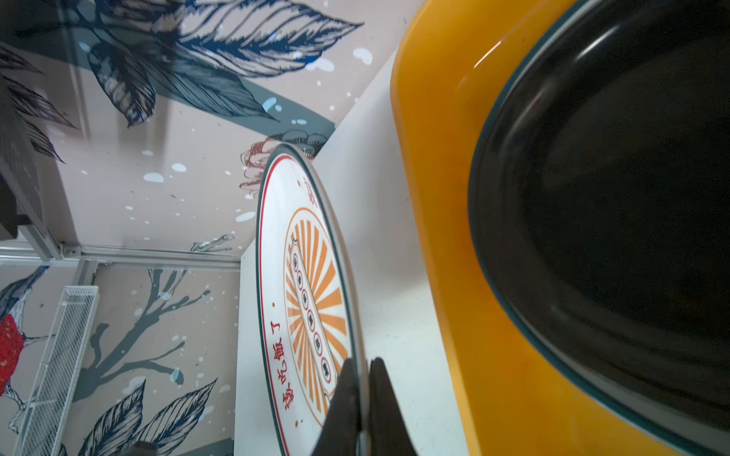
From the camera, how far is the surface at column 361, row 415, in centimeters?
Its depth is about 7.2 centimeters.

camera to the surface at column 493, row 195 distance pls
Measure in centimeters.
It's 14.3 centimeters away.

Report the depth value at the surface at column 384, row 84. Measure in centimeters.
33.8 centimeters, roughly.

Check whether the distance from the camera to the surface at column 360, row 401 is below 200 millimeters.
Yes

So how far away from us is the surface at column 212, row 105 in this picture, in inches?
About 15.2 inches.

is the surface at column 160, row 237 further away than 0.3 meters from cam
Yes

